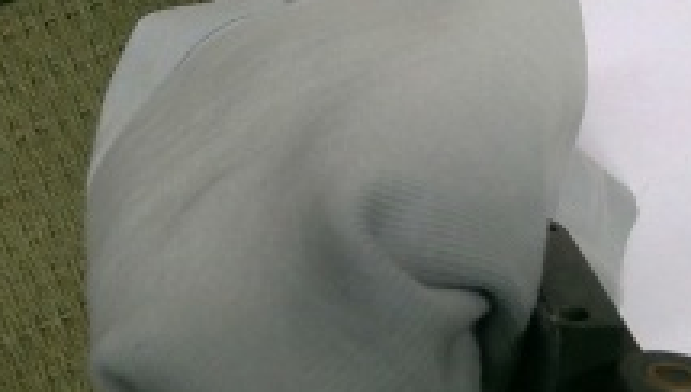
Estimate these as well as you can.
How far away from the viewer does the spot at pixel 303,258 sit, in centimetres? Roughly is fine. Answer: 7 cm
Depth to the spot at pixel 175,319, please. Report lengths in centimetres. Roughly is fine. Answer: 7 cm
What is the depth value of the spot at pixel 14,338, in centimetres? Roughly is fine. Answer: 38 cm
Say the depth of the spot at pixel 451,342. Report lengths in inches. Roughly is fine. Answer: 3 in
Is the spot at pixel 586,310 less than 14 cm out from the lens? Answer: yep
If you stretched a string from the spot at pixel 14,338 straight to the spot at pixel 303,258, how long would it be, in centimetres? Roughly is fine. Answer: 36 cm
